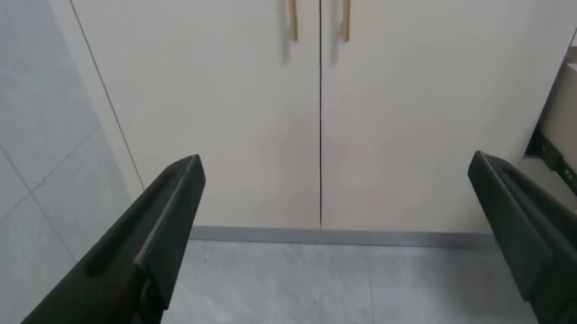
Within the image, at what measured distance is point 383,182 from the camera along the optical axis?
790mm

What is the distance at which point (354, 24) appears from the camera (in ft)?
1.97

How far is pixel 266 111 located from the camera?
0.71 metres

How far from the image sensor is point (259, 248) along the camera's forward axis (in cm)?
99.1

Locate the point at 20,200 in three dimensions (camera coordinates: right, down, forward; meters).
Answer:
(-0.405, 0.058, 0.555)

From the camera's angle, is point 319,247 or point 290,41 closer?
point 290,41

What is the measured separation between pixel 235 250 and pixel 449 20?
75.5 centimetres

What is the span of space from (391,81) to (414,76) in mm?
42

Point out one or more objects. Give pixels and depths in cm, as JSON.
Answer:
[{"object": "cupboard doors", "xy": [319, 88], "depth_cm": 67.5}]

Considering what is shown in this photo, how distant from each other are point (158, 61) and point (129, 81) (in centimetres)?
7.6

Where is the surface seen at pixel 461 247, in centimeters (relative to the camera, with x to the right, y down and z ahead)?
(48.2, 23.8, 94.4)

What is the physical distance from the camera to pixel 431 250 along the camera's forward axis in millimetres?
943

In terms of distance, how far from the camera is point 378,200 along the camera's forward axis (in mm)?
823

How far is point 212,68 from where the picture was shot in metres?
0.67

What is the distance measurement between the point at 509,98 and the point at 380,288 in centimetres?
52.3

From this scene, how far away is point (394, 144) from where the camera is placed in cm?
72.9

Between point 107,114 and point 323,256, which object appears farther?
point 323,256

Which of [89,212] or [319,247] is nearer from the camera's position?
[89,212]
